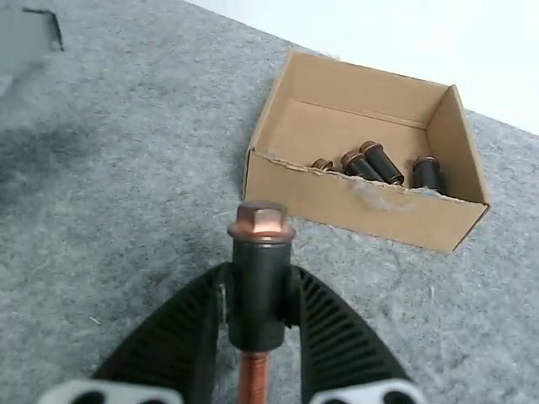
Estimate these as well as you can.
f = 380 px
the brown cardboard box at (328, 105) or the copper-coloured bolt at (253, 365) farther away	The brown cardboard box.
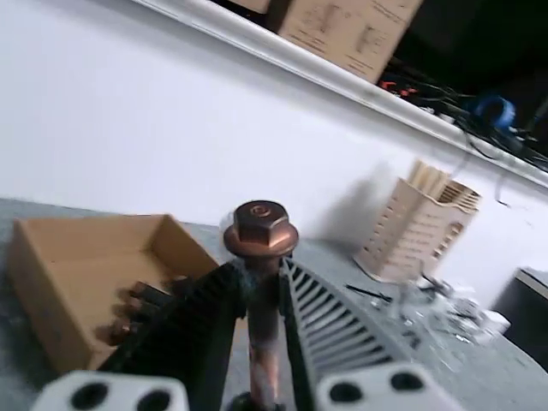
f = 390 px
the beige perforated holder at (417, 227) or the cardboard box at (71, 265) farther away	The beige perforated holder.
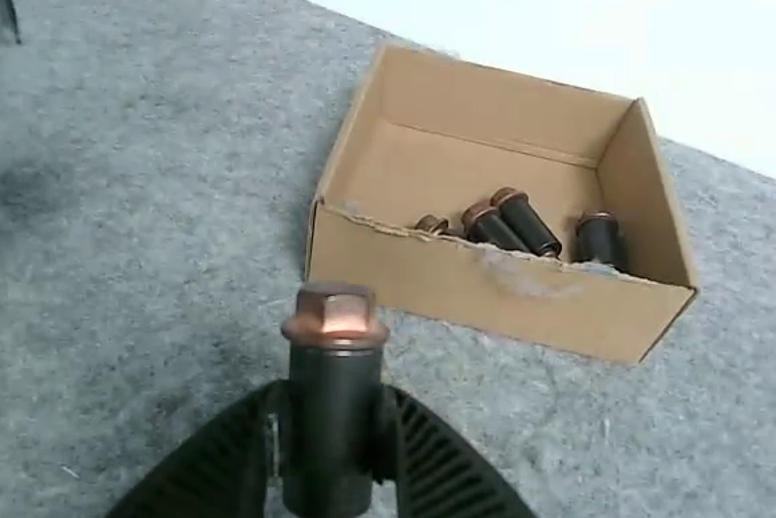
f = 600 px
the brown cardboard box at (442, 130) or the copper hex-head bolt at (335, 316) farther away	The brown cardboard box.
